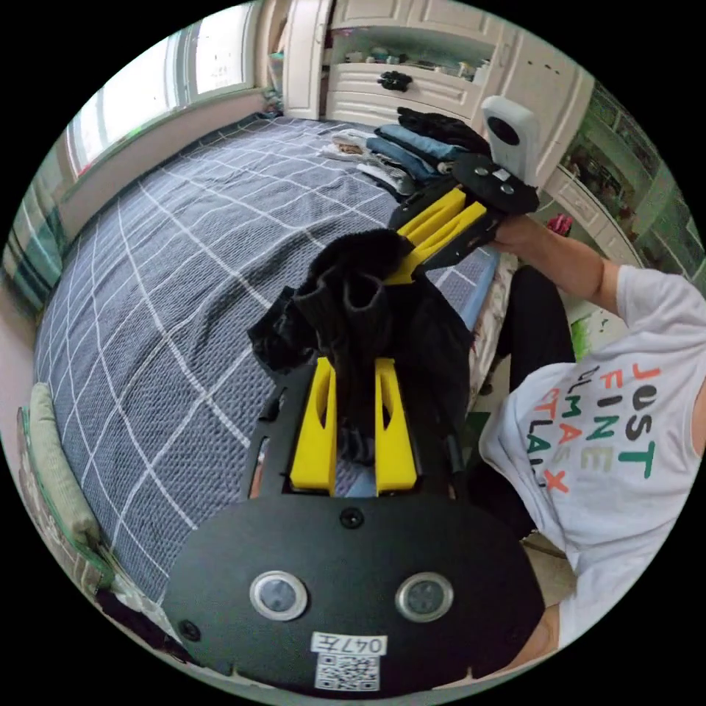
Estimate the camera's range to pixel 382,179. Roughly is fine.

Approximately 52 centimeters

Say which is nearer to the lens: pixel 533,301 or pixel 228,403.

Pixel 228,403

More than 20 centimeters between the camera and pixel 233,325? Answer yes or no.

Yes

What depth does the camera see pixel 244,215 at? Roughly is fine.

Approximately 43 centimeters

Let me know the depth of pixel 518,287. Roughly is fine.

Approximately 45 centimeters

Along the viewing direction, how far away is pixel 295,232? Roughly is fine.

Approximately 40 centimeters

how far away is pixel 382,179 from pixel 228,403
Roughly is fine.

Approximately 75 centimeters

